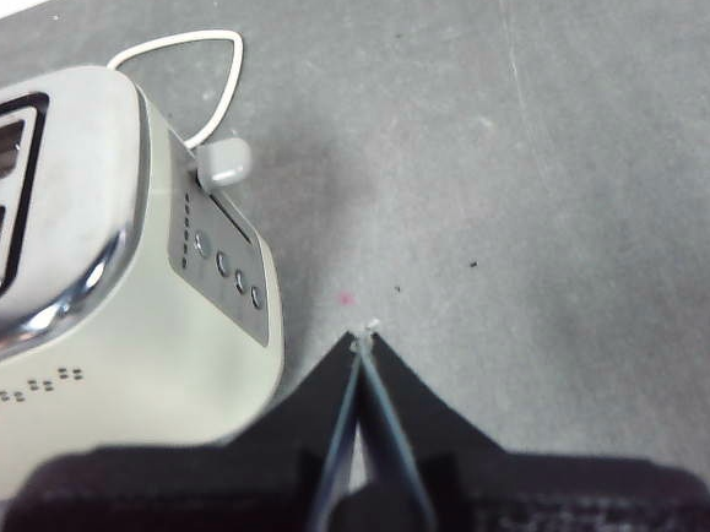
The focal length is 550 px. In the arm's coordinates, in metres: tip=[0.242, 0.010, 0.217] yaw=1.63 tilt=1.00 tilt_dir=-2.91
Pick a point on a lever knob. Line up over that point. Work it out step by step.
Lever knob: pixel (223, 162)
Going straight down, the gripper lands at: (466, 498)
Offset right in the picture ≈ -0.092 m
Offset up in the picture ≈ 0.135 m
Picture right, in the arm's axes = (cos(yaw), sin(yaw)) = (cos(1.63), sin(1.63)) = (-0.059, 0.998)
Picture up, in the arm's axes = (-sin(yaw), cos(yaw)) = (-0.998, -0.059)
Move = offset right * picture right + offset up * picture up = -0.092 * (-0.059, 0.998) + 0.135 * (-0.998, -0.059) = (-0.129, -0.100) m
Target = tip + move = (0.242, 0.010) + (-0.129, -0.100) = (0.113, -0.090) m
Distance to move = sqrt((-0.129)^2 + (-0.100)^2) = 0.163 m
Lined up before the move (within 0.02 m)? 0.163 >= 0.02, so no
